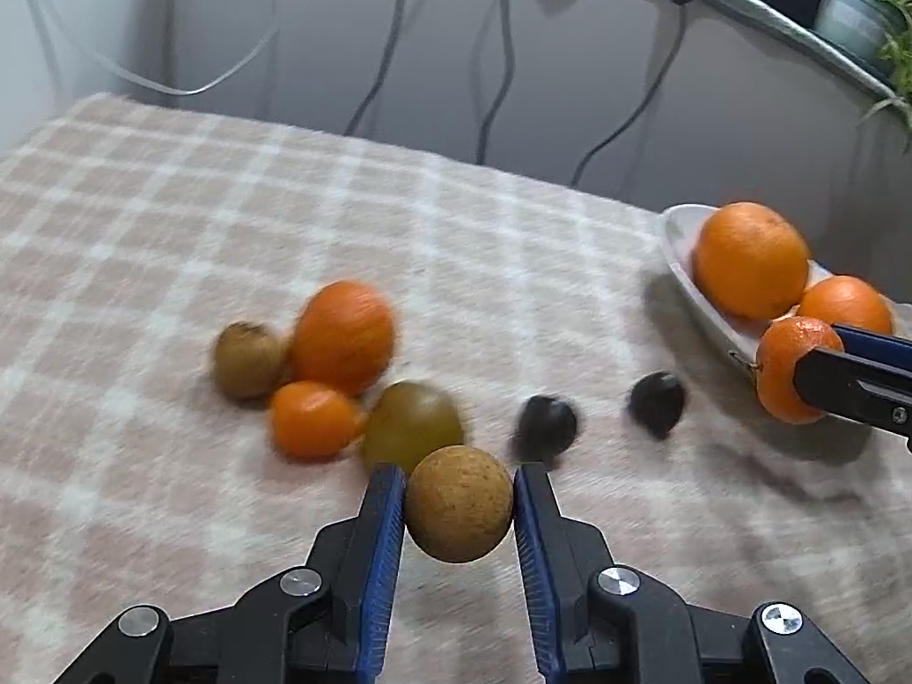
Before I do anything, I need to know how wide the tangerine is. Answer in inches. Answer: I'd say 1.1 in.
Ranking the pink checked cloth and the tangerine by distance from the camera, which comes out farther? Answer: The pink checked cloth is more distant.
Find the depth of the small round brown fruit. Answer in inches. Answer: The camera is 4.2 in from the small round brown fruit.
